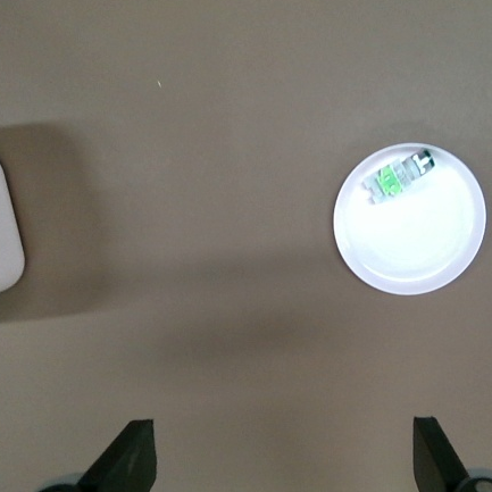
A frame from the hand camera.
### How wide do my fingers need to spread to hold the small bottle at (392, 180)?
3.3 centimetres

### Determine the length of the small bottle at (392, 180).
8.0 centimetres

